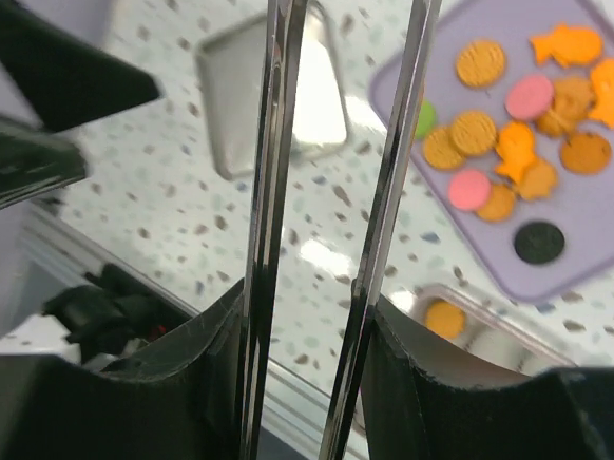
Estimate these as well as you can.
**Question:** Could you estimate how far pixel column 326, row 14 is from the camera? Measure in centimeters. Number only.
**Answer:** 49.7

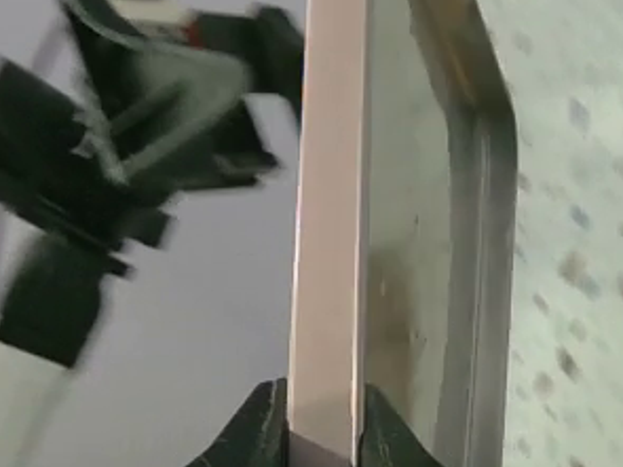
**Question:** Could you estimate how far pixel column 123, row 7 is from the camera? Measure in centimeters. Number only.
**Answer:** 42.5

